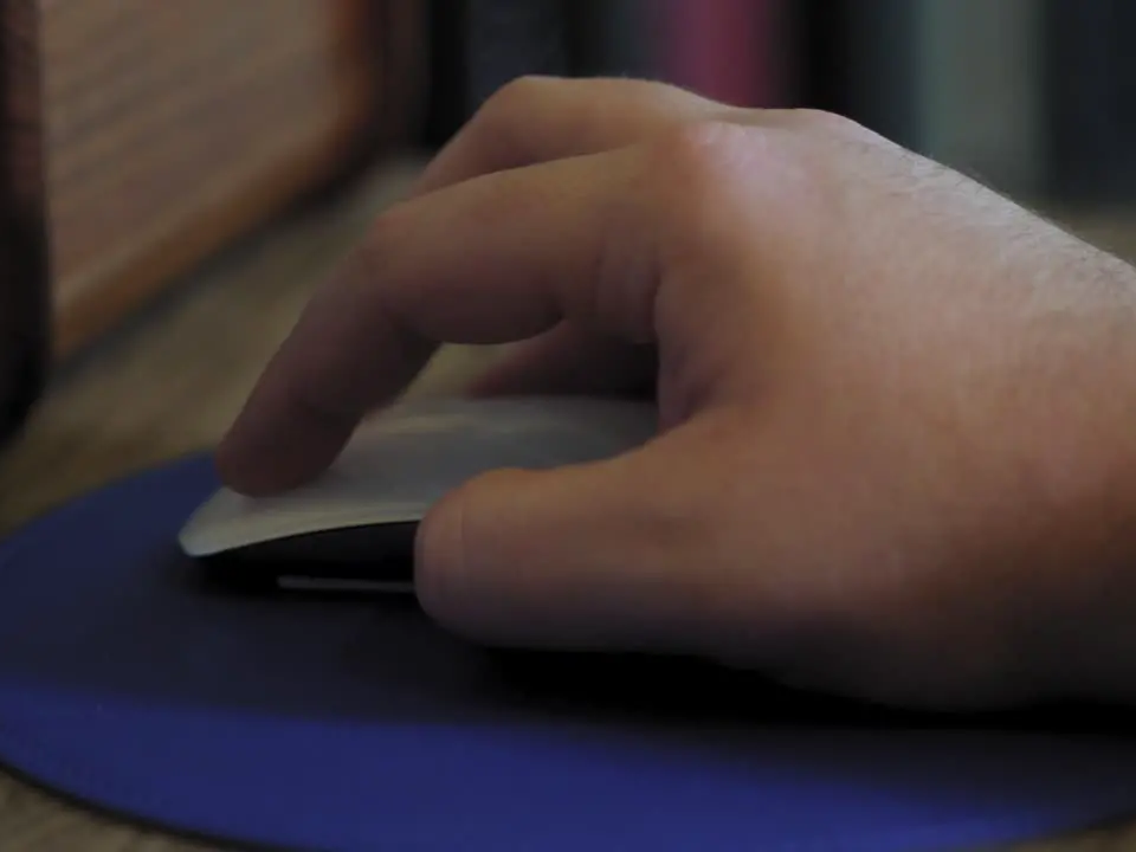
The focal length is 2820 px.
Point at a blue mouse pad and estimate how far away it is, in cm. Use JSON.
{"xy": [454, 721], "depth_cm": 40.4}
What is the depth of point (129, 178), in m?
0.594
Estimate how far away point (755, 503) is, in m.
0.391
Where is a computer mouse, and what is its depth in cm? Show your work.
Pixel: (398, 489)
Endpoints: (202, 561), (647, 402)
Apparent size = sqrt((647 - 202)^2 + (561 - 402)^2) = 473 px
Physical size ≈ 7.6 cm
Distance from the camera = focal length * physical size / apparent size = 2820 * 7.6 / 473 = 45.3 cm
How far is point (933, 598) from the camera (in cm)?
39.0
